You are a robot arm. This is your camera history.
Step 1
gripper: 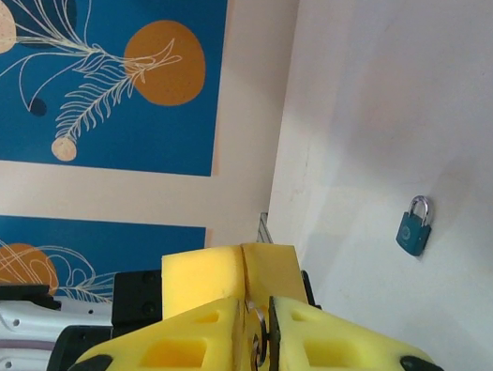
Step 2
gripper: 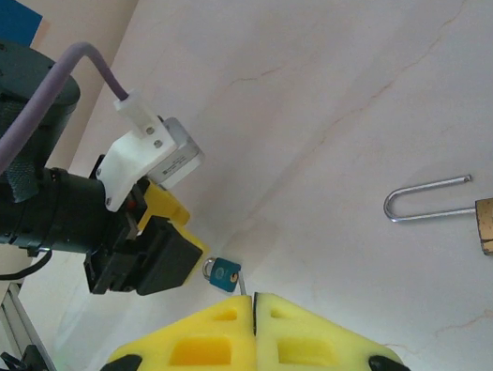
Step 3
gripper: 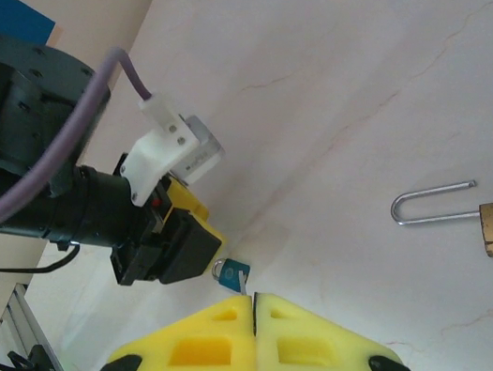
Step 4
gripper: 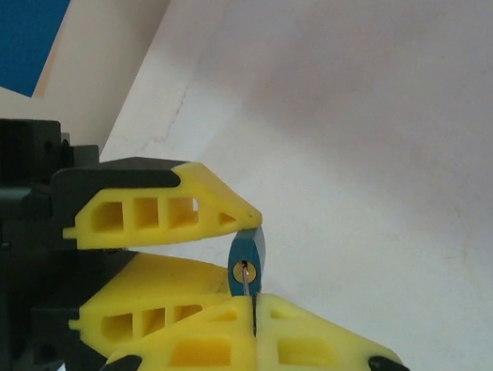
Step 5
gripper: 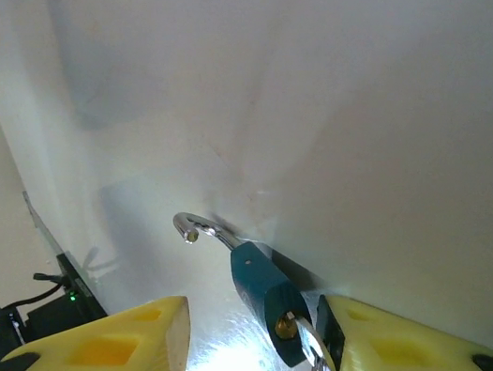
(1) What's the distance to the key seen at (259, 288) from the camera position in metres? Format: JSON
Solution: {"estimate_m": 0.093}
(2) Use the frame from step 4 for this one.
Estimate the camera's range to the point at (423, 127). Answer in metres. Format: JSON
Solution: {"estimate_m": 0.242}
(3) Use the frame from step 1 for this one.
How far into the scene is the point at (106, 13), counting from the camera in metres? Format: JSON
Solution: {"estimate_m": 0.680}
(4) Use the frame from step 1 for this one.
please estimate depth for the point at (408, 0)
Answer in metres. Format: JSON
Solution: {"estimate_m": 0.309}
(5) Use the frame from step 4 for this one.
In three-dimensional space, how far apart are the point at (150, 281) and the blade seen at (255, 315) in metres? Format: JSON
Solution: {"estimate_m": 0.076}
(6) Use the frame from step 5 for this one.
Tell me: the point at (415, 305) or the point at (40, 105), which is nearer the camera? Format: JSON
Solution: {"estimate": "point at (415, 305)"}
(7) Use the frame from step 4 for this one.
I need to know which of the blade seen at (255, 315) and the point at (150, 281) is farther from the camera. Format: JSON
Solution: {"estimate": "point at (150, 281)"}
